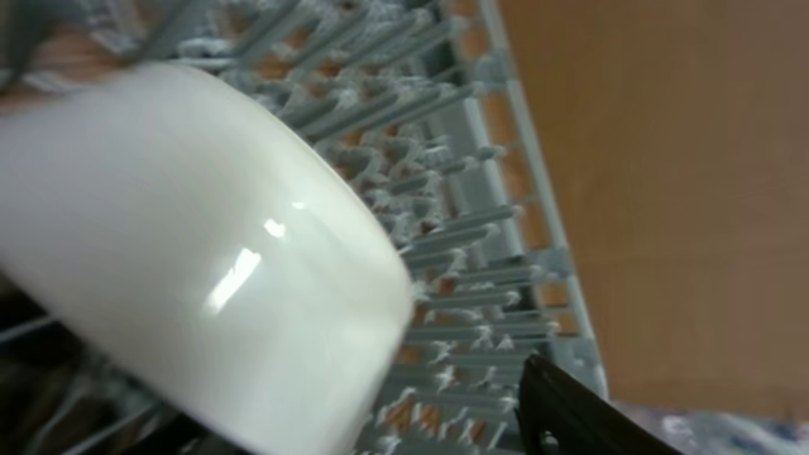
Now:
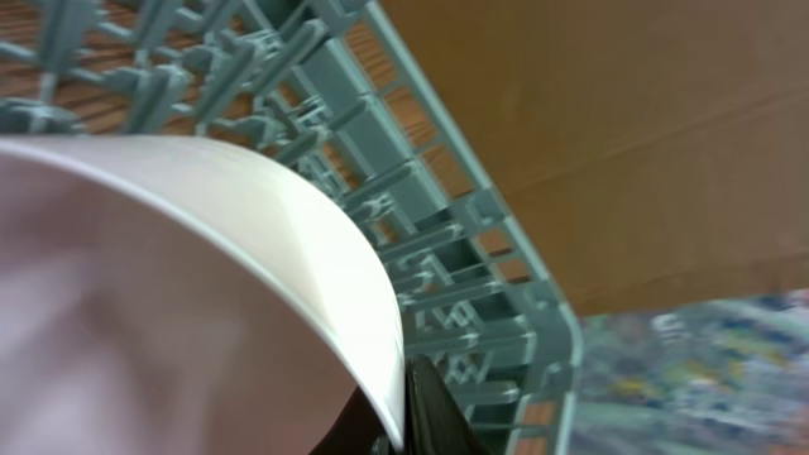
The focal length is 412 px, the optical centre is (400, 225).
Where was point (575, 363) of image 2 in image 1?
hidden
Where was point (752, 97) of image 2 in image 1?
[793, 237]
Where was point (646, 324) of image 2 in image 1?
[658, 422]
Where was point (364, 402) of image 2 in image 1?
on the gripper
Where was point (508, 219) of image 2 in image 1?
[572, 278]
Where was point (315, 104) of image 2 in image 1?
[440, 142]
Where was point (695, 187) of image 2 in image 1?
[728, 302]
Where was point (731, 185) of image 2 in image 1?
[761, 308]
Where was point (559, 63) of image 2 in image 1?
[630, 167]
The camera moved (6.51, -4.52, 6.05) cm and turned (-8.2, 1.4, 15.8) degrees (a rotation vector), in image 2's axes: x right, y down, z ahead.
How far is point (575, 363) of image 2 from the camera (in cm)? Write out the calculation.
In image 1: hidden, so can't triangulate
Depth ≈ 33.5 cm
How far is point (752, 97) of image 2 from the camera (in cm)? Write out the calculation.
In image 1: (793, 237)
Lens distortion: small
Corrected for the turn = (793, 237) rotated by (8.2, -1.4, -15.8) degrees = (764, 72)
Shift in y = 72 − 97 = -25 px
Pixels from centre = 72 − 225 = -153 px
Depth = (focal length × move down − pixels from centre × move ahead) ÷ shift = (412 × (-4.52) − (-153) × 6.05) ÷ (-25) = (-1862.24 − (-925.65)) ÷ (-25) = -936.59 ÷ (-25) = 37.5 cm
